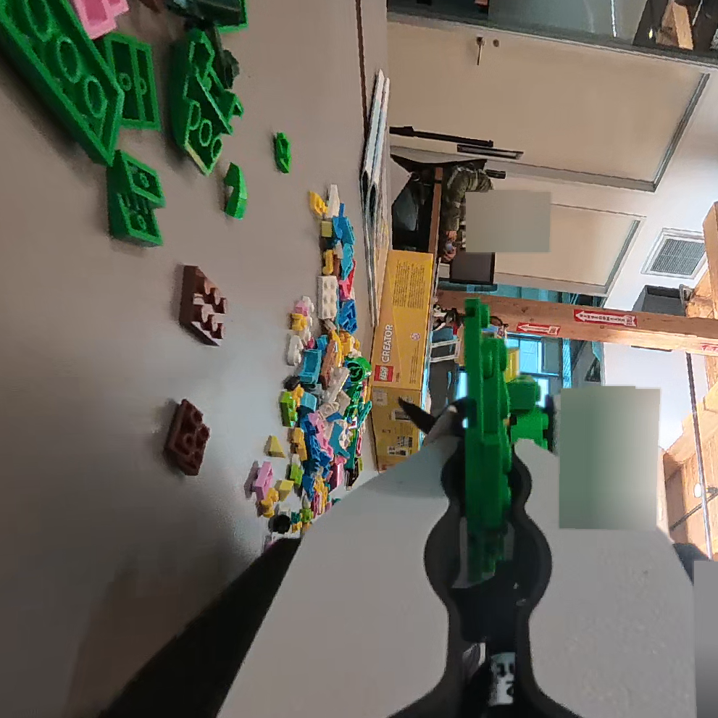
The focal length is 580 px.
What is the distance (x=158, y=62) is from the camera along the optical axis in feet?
0.56

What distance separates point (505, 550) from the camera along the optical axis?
0.11 m

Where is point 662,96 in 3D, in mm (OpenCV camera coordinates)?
(2111, -1713, 4086)

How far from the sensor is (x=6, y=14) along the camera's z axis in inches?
4.52

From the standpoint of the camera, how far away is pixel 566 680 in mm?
61

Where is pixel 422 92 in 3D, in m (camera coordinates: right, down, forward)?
(0.534, -1.723, 4.514)

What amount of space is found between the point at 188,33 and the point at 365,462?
58.9 centimetres

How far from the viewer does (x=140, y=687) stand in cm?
7.1

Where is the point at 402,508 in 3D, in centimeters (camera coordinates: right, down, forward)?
(0.8, 2.7, 9.9)

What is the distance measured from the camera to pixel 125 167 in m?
0.15

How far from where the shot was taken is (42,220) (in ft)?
0.41

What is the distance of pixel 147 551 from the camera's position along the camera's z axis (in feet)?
0.53

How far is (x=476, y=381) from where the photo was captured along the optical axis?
0.347ft
